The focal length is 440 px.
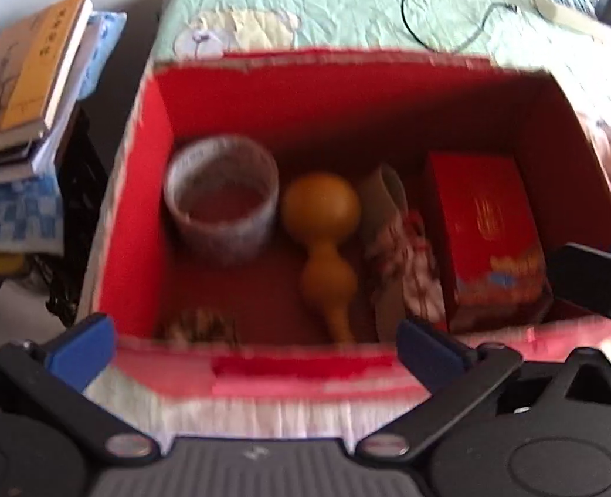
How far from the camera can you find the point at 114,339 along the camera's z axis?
0.130 meters

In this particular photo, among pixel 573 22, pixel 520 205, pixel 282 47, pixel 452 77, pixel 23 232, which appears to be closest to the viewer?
pixel 452 77

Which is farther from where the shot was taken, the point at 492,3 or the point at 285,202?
the point at 492,3

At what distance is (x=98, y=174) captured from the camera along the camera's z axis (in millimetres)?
657

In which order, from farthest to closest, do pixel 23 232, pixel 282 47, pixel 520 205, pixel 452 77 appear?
pixel 282 47 > pixel 23 232 > pixel 520 205 > pixel 452 77

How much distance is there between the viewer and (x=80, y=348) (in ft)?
0.346

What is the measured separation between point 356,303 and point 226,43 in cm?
33.6

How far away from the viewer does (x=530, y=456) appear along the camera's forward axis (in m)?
0.056

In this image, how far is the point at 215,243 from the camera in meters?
0.284

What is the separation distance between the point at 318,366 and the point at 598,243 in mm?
193

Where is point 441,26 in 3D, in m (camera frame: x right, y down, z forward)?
(0.183, -0.281, 0.492)

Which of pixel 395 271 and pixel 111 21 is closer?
pixel 395 271

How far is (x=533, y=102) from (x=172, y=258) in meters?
0.295

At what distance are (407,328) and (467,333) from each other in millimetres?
190

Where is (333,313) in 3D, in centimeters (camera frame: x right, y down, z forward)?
(1.8, 4.2, 28.1)

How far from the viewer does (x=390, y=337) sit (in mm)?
272

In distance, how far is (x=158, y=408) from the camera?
0.890 ft

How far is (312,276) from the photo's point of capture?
28.6 centimetres

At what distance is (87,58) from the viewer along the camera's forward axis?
1.483ft

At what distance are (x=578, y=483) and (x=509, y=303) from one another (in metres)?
0.246

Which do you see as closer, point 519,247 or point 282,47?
point 519,247

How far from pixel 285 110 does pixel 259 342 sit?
0.162 m

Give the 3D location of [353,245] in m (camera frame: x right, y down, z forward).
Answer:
(0.036, -0.002, 0.325)
